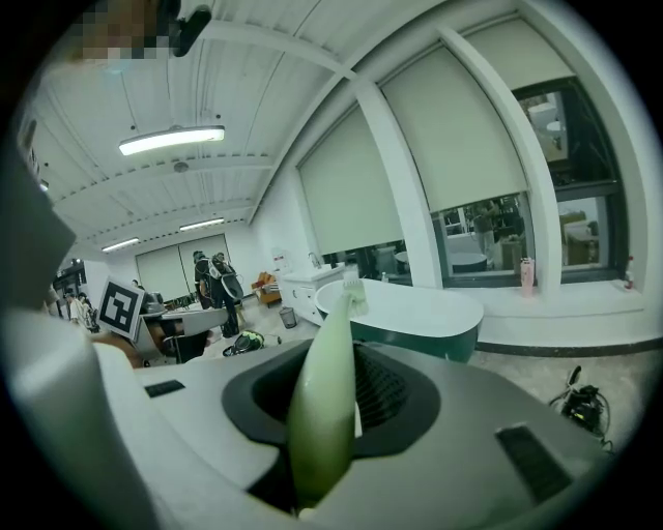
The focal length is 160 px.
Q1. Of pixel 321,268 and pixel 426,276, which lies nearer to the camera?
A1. Pixel 426,276

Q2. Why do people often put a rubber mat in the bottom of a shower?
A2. It gives their feet more grip so they are less likely to slip on the wet surface.

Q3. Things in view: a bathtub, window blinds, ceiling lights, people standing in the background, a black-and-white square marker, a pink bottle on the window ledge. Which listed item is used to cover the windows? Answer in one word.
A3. Blinds

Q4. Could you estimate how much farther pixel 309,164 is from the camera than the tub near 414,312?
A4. 3.2 ft

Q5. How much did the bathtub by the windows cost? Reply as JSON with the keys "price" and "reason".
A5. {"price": null, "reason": "The photo does not show what the bathtub cost, so I can't tell."}

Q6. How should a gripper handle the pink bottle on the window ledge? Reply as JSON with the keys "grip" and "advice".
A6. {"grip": "gentle, around the middle", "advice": "Keep it upright and lift it slowly so it does not tip or spill."}

